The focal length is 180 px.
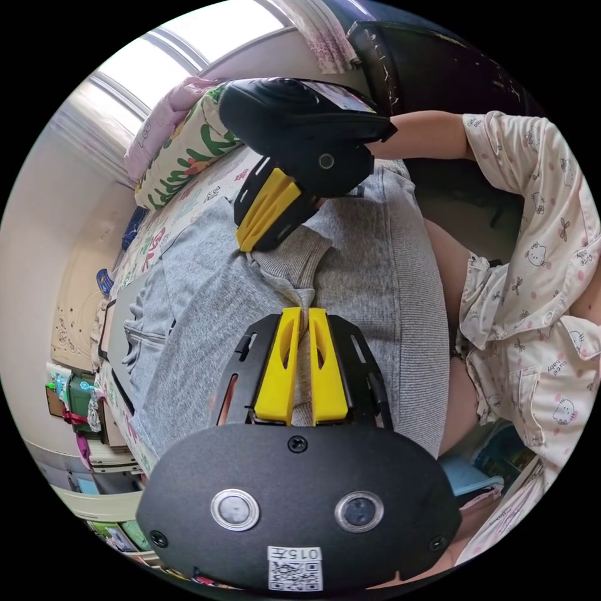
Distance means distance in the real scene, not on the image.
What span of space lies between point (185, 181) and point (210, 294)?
130.4 centimetres

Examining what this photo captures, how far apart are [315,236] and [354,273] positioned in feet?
0.287

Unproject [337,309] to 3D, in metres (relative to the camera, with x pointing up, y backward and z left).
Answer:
(-0.004, -0.244, -0.047)

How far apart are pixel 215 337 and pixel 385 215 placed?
1.284 ft

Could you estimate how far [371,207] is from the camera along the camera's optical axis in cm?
26.5

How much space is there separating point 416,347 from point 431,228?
56.3cm

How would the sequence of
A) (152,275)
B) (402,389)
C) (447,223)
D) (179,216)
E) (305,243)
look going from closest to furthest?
(402,389)
(305,243)
(152,275)
(179,216)
(447,223)

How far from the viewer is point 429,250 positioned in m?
0.239

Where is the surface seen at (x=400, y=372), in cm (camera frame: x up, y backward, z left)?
(-8.2, -19.4, -12.2)

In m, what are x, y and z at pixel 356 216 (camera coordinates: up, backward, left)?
(0.156, -0.272, -0.090)

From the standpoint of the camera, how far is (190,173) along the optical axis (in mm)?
881

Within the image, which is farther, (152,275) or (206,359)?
(152,275)

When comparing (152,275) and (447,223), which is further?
(447,223)

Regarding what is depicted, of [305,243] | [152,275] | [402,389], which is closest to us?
[402,389]

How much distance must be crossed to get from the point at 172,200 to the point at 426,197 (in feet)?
6.574

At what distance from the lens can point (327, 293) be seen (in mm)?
256

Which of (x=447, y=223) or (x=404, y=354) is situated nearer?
(x=404, y=354)

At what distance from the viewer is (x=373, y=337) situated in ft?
0.716

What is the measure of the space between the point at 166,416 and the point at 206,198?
0.842 meters

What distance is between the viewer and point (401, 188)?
29.6 centimetres

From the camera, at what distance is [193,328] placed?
36.2cm

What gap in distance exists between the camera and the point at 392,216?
25.3 centimetres

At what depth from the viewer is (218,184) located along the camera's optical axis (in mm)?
631
